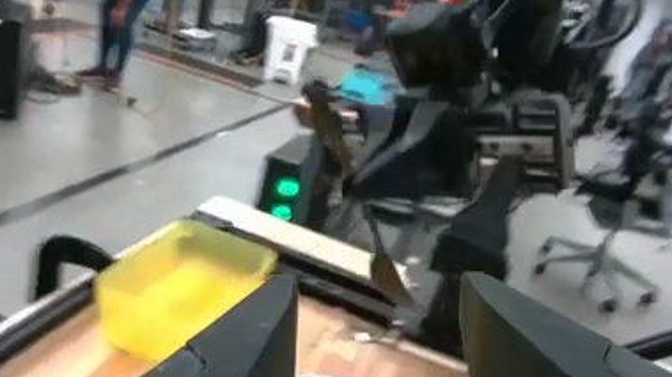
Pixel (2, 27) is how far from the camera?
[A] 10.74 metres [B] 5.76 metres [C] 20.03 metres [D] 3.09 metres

[D]

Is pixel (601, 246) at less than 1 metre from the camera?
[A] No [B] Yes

[A]

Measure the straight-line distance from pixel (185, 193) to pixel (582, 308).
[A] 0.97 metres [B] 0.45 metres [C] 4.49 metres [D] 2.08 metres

[D]

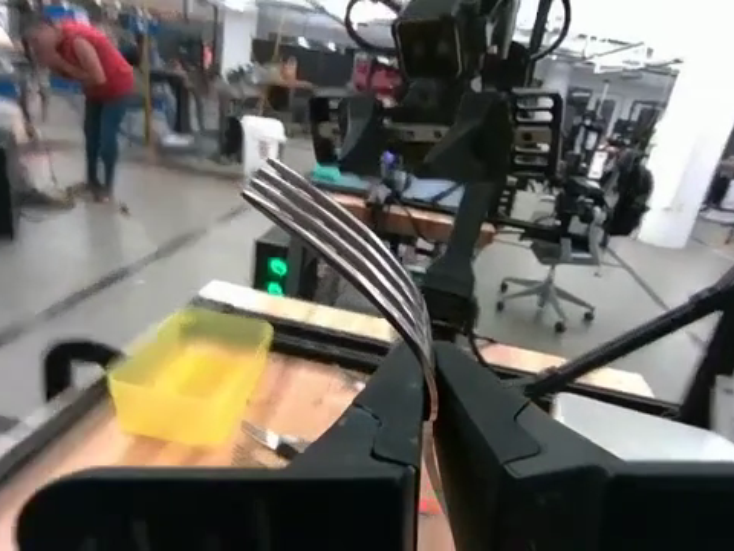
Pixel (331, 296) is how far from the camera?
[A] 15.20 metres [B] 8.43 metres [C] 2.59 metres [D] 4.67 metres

[C]

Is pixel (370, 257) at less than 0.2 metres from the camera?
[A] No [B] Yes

[B]

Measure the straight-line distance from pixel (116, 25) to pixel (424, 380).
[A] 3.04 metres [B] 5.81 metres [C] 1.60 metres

[B]

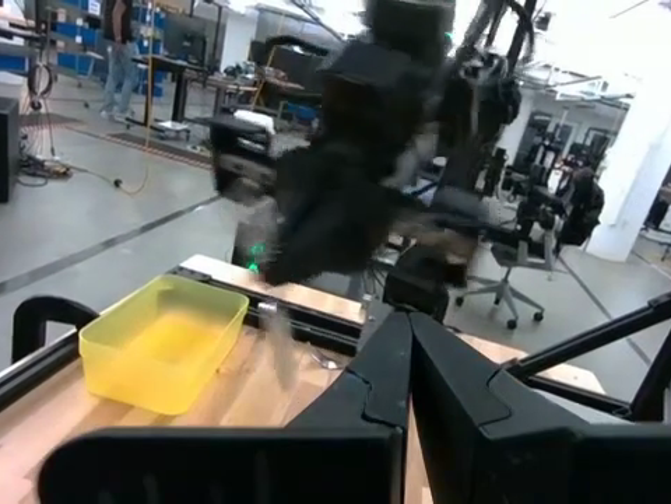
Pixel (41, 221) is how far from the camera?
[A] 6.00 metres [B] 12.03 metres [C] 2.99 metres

[C]

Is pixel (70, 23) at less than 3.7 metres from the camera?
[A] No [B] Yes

[A]

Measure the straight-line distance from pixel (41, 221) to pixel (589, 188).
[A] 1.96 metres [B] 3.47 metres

[B]

